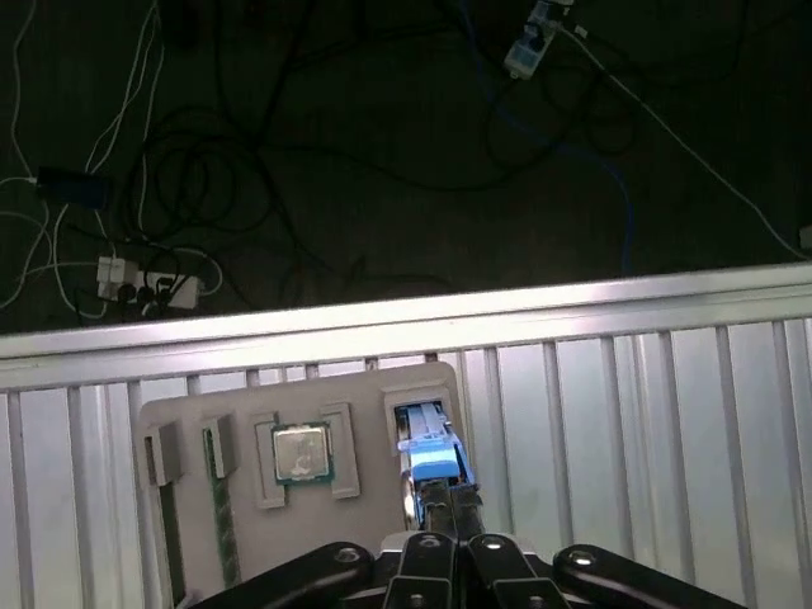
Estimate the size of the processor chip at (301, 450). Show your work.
Real size ≈ 3.5 cm
Opposite edges: (300, 424), (304, 481)
Apparent size = √((304 - 300)² + (481 - 424)²) = 57 px
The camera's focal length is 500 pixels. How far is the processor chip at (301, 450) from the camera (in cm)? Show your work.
Distance from the camera = focal length × real size / apparent size = 500 × 3.5 / 57 = 30.7 cm
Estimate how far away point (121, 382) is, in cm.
32.8
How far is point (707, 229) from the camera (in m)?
1.142
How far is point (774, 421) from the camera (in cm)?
33.2
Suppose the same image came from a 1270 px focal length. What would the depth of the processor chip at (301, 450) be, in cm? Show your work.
Distance from the camera = focal length × real size / apparent size = 1270 × 3.5 / 57 = 78.0 cm
